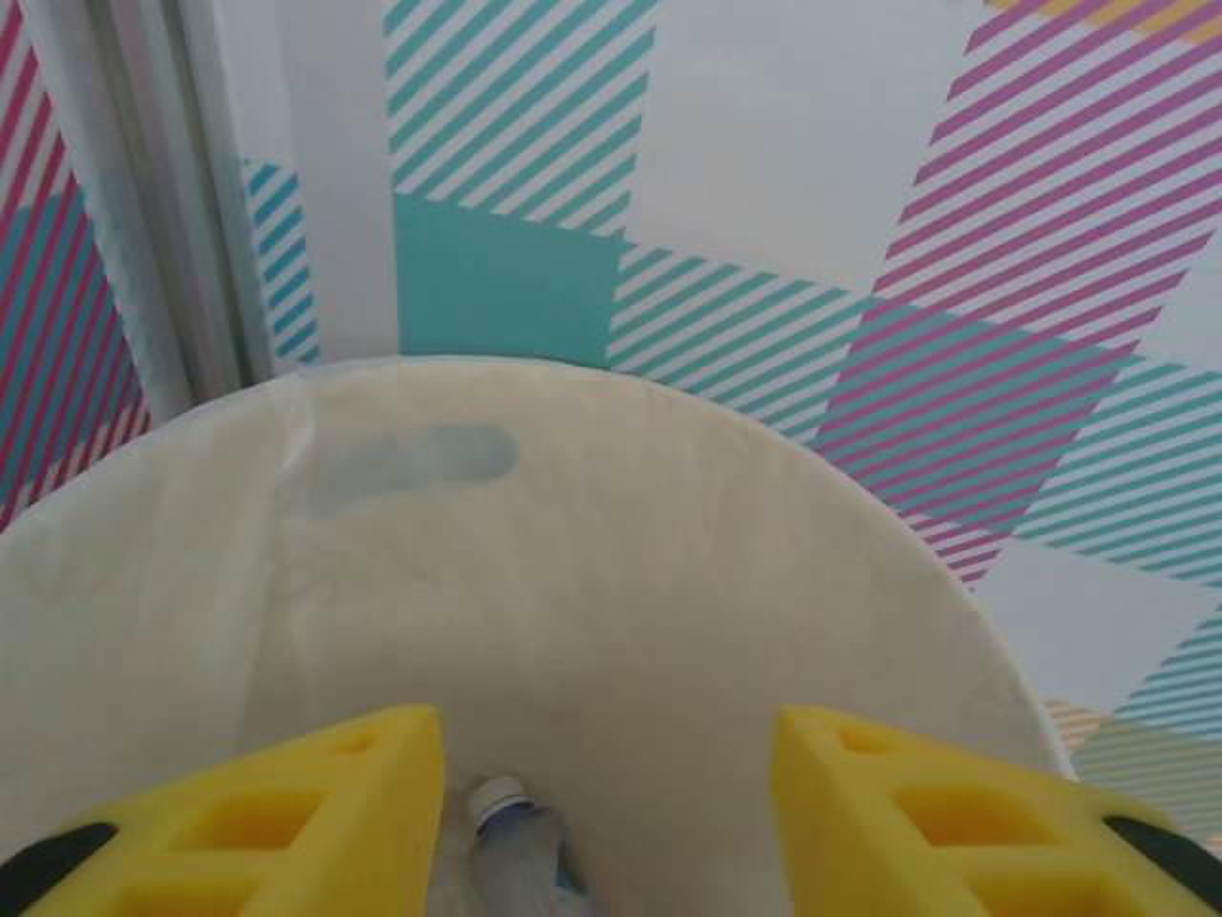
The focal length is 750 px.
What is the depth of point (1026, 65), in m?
0.21
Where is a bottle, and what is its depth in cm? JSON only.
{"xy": [527, 874], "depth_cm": 38.7}
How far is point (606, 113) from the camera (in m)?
0.24
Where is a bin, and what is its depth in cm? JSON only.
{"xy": [587, 562], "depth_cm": 31.7}
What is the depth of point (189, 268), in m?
0.28
